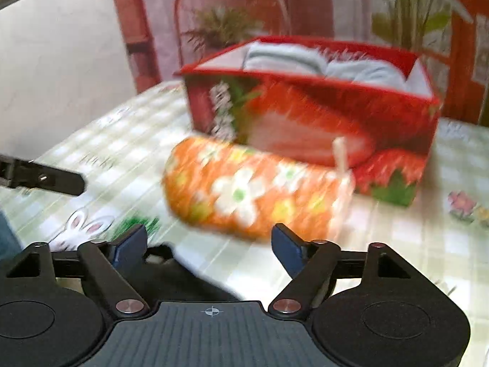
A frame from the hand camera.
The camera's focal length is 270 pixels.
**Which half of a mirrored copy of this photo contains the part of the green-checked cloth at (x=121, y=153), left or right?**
right

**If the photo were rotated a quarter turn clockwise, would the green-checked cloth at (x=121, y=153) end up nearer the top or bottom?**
top

